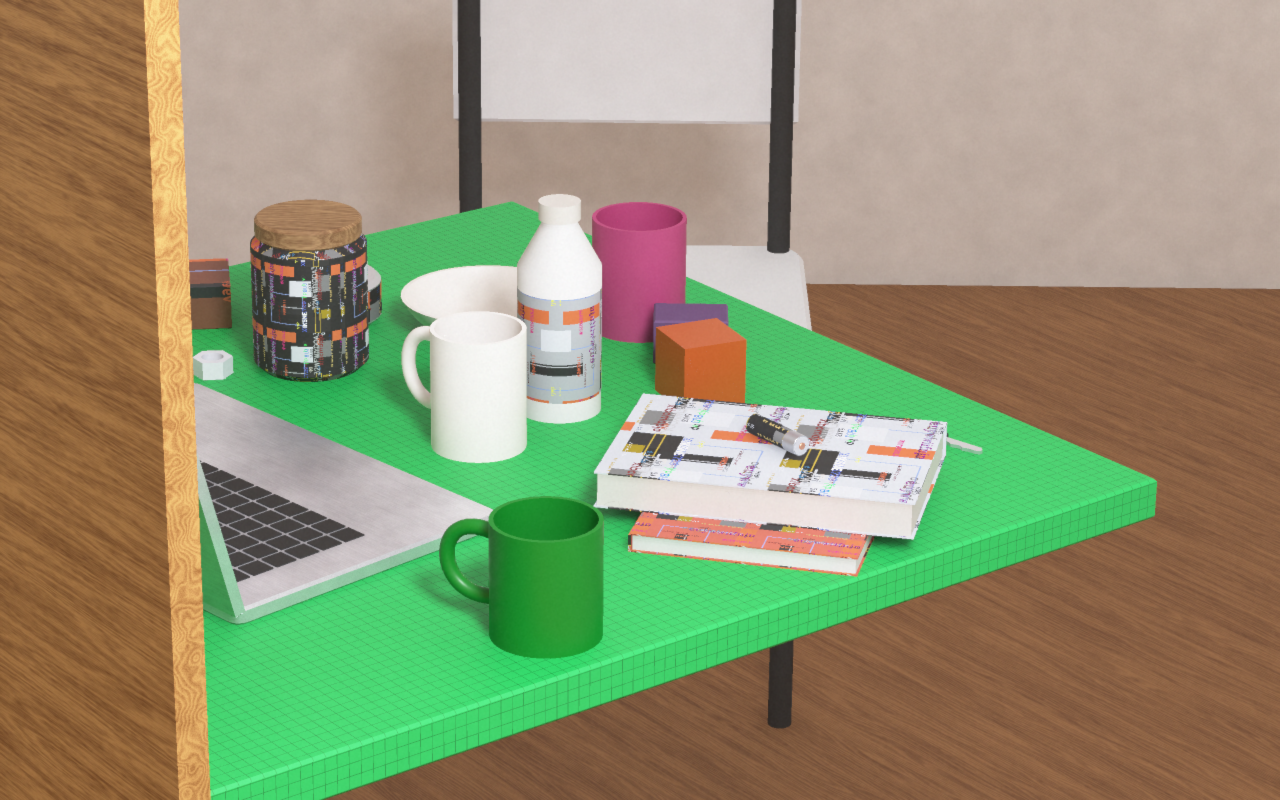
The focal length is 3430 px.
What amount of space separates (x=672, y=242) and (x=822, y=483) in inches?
15.12

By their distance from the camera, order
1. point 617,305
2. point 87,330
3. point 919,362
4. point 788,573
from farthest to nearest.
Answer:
point 919,362
point 617,305
point 788,573
point 87,330

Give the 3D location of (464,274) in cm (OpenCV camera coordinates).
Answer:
(-13.6, -9.8, 266.3)

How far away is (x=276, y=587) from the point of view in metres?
2.156

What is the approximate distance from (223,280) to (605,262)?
11.57 inches

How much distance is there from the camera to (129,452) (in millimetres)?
1858

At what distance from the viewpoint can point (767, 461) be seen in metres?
2.287

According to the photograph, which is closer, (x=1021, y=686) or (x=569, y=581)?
(x=569, y=581)

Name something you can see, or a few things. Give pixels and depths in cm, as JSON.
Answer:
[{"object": "battery", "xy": [777, 434], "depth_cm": 230.2}, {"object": "bottle", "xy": [561, 315], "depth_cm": 241.7}]

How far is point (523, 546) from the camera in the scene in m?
2.067

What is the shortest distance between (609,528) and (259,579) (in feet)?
0.813

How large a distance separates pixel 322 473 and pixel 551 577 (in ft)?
1.009

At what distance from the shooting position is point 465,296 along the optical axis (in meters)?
2.657

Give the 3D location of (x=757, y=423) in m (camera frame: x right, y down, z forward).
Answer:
(0.079, 0.016, 2.318)

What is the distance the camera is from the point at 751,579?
2203 millimetres

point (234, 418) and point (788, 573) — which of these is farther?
point (234, 418)

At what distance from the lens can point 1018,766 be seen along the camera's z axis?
3.957 metres

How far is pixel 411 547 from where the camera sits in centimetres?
221.8
